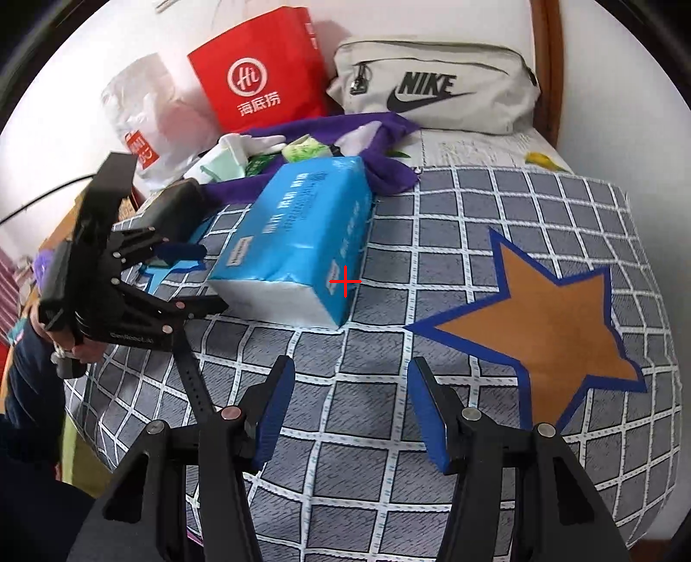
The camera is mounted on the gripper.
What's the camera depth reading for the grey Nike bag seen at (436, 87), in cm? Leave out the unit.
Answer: 30.3
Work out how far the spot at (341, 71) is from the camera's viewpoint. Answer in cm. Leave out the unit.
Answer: 35.2
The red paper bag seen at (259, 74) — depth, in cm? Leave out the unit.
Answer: 34.1
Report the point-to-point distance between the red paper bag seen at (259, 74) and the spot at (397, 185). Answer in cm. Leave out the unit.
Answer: 36.8
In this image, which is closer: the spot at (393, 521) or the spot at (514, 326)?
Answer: spot at (393, 521)
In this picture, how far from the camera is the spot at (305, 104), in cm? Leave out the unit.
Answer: 39.7
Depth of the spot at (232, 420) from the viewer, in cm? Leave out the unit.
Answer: 7.1
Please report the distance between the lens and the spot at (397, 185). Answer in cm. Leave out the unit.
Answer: 26.4
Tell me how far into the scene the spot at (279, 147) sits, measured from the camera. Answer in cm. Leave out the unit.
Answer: 39.8
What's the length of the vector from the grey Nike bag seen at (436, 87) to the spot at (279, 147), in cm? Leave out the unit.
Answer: 28.1
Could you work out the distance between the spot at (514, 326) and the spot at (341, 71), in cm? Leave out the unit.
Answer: 48.2
